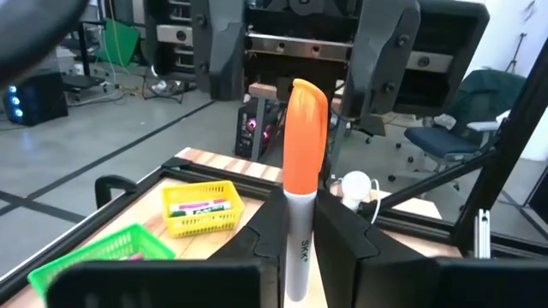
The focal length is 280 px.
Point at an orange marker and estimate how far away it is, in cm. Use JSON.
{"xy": [305, 136], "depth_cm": 9.0}
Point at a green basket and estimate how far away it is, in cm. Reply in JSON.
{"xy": [132, 240], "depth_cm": 47.0}
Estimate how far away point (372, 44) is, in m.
0.118
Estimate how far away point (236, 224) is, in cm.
58.5
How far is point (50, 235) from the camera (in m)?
1.606
